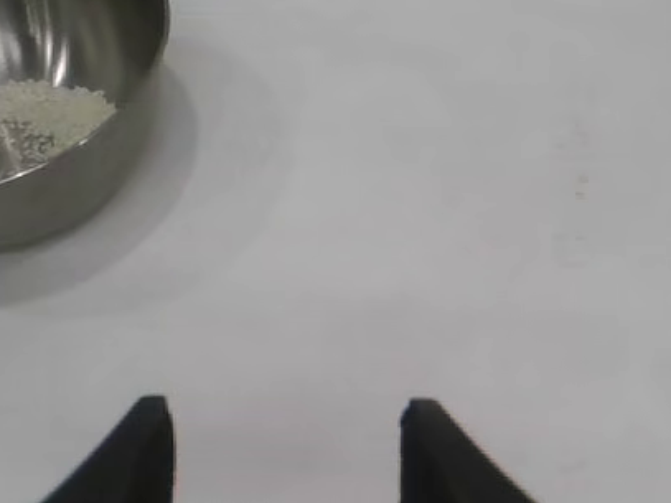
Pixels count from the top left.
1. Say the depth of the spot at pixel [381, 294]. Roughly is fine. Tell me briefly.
The depth is 41 centimeters.
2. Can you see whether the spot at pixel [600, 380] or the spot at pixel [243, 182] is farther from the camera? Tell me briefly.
The spot at pixel [243, 182] lies farther out.
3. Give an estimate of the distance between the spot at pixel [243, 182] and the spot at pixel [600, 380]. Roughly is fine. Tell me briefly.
approx 20 centimeters
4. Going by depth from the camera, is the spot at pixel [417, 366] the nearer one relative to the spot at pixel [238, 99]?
Yep
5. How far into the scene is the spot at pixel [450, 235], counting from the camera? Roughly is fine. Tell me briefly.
Around 43 centimeters.
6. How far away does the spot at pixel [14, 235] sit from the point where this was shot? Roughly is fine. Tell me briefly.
Looks like 40 centimeters.
